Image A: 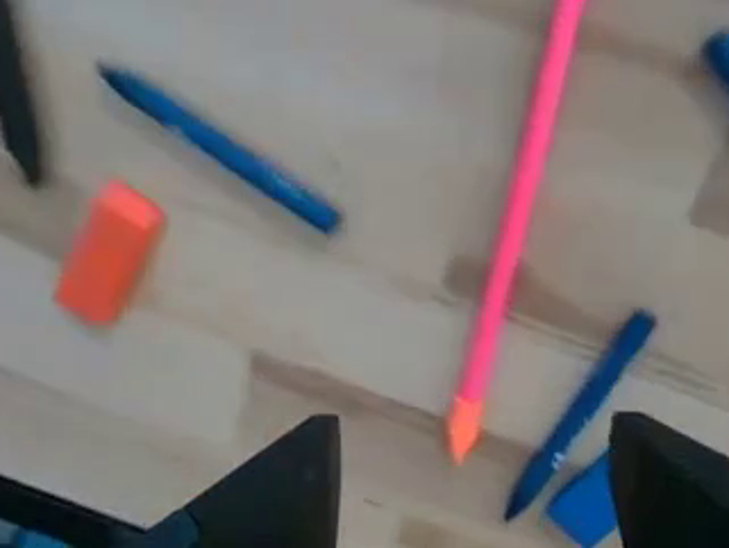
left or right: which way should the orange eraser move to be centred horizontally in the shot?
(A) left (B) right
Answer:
B
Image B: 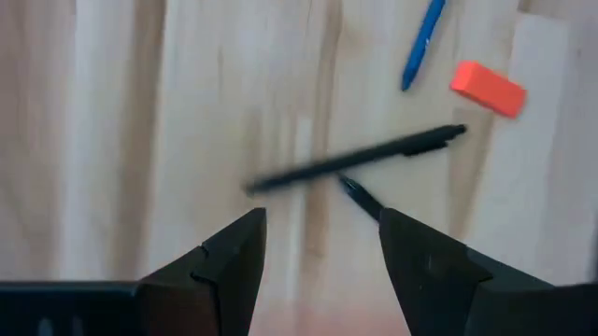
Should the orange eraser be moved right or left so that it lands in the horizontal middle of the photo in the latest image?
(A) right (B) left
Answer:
B
